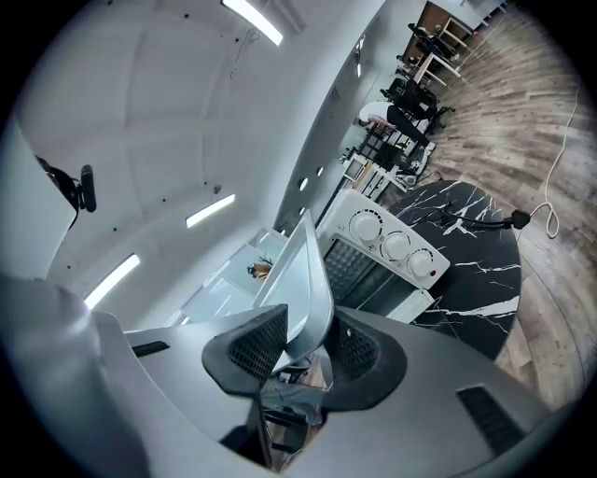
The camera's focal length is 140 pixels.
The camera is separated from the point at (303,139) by 9.0 ft.
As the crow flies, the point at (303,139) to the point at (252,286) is 11.3 ft.
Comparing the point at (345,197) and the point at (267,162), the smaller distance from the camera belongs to the point at (345,197).
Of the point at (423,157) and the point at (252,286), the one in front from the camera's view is the point at (423,157).
